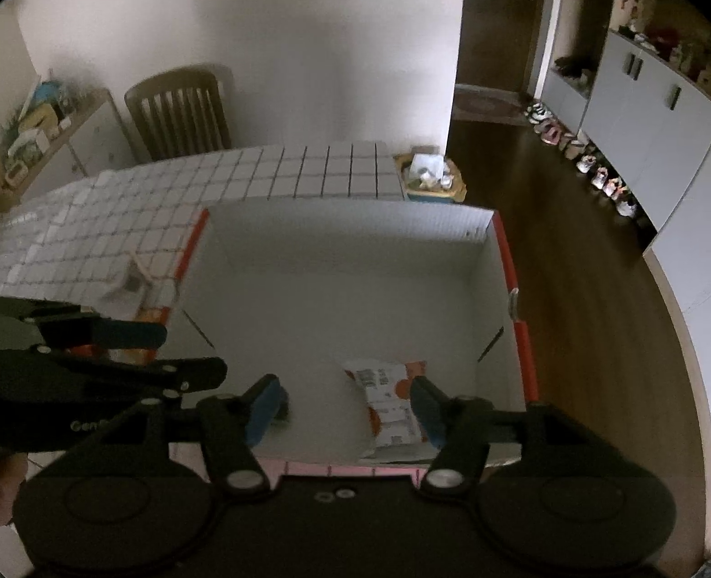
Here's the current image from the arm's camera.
**Question:** Which of the spot at pixel (394,545) and the spot at pixel (254,303) is at the greater distance from the camera? Format: JSON
**Answer:** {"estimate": "spot at pixel (254,303)"}

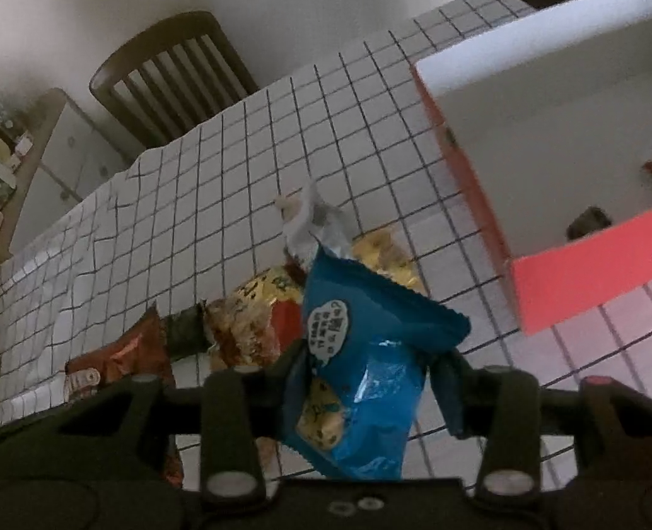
**Question:** Which of the spot at pixel (323,120) and the spot at pixel (434,174) is at the greater distance from the camera? Format: JSON
**Answer:** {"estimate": "spot at pixel (323,120)"}

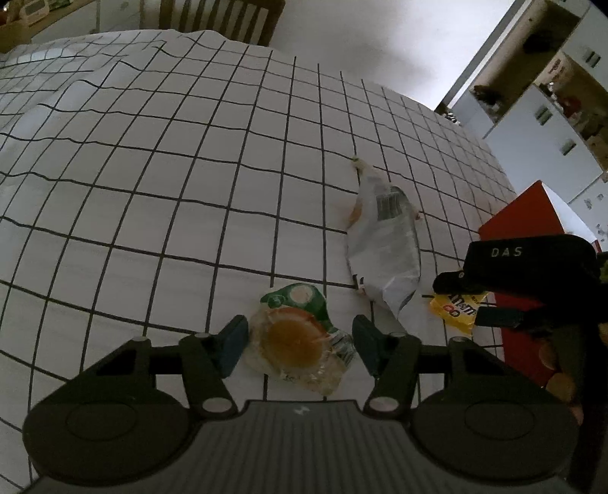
**Question:** Which of the spot at pixel (198,120) and the spot at pixel (280,252) is at the greater distance from the camera? Format: JSON
**Answer:** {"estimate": "spot at pixel (198,120)"}

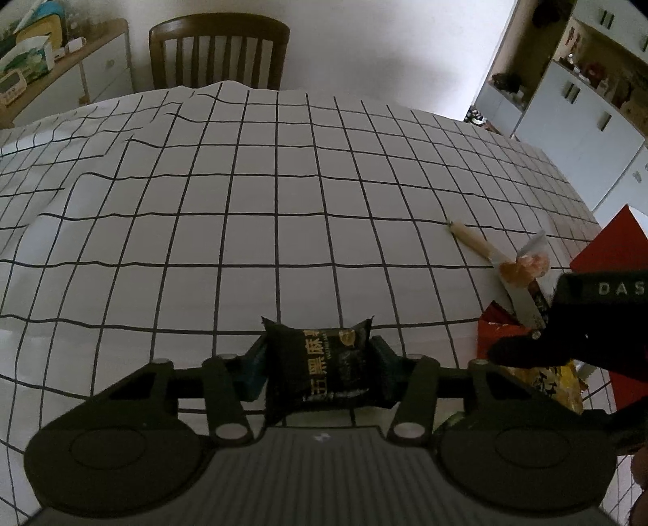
**Question:** Which of the spot at pixel (186,191) and the spot at pixel (340,109) is at the greater distance from the camera? Format: JSON
**Answer:** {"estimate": "spot at pixel (340,109)"}

